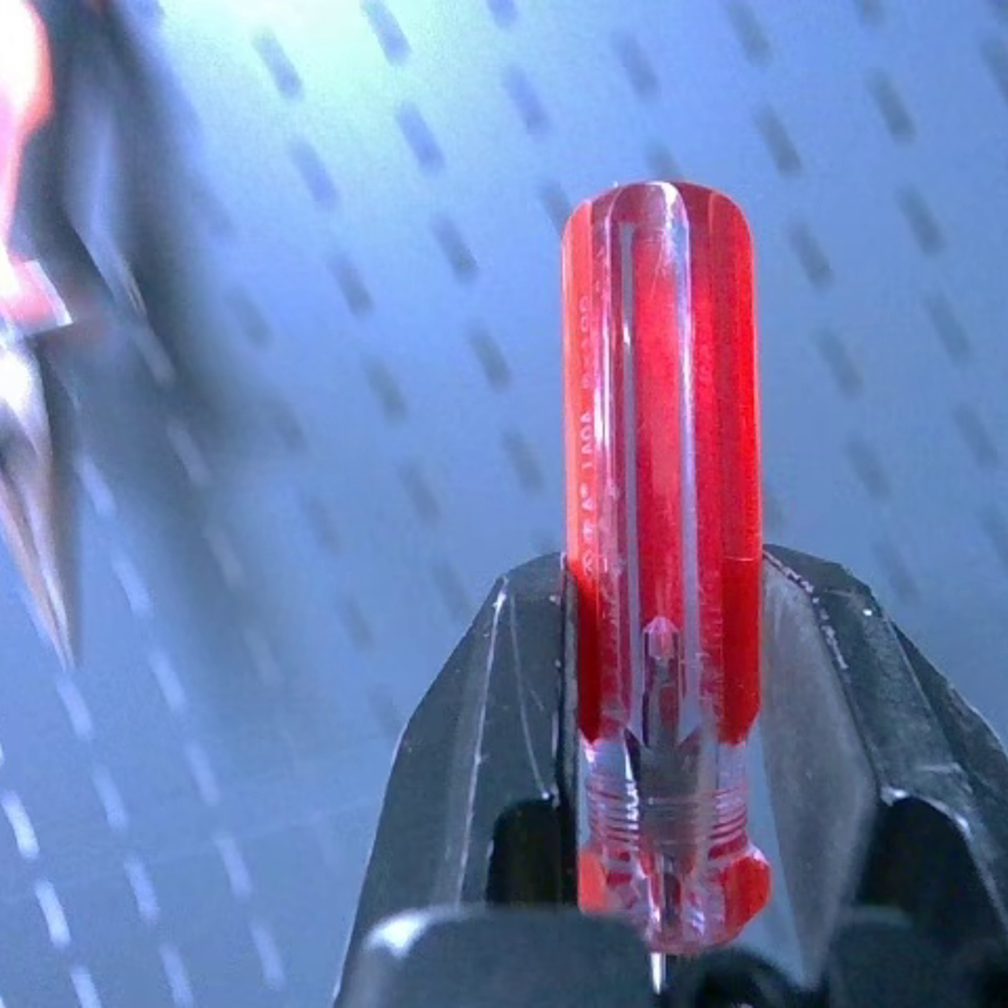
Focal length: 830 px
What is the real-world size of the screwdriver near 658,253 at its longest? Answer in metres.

0.09 metres

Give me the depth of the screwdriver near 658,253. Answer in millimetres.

92 millimetres

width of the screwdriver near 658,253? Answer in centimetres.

2 centimetres

